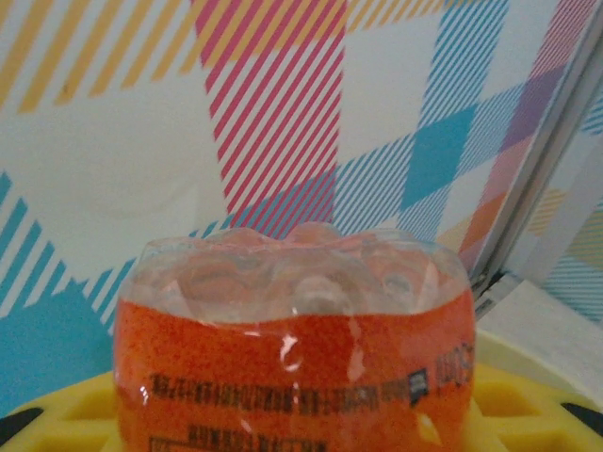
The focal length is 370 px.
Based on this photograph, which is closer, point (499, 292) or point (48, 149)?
point (48, 149)

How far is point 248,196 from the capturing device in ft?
0.738

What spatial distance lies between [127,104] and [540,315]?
2.062 feet

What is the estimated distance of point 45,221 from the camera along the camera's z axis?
0.525 ft

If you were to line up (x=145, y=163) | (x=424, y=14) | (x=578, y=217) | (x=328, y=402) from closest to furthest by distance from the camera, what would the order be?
(x=328, y=402) → (x=145, y=163) → (x=424, y=14) → (x=578, y=217)

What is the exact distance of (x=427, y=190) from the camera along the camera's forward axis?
0.369 metres

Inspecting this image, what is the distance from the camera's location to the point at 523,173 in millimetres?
516

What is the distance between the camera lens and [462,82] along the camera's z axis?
301 millimetres

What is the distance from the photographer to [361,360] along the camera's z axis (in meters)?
0.057

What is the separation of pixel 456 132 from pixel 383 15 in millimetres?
166

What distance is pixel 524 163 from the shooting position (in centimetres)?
50.5

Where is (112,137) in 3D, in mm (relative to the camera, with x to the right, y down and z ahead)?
(-79, -38, 158)

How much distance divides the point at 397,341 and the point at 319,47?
17.9cm

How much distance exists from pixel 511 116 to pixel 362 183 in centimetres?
22.7

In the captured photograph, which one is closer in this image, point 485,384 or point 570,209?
point 485,384

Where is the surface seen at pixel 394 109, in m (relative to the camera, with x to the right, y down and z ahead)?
(0.071, -0.085, 0.265)

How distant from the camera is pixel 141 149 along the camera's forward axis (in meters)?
0.169
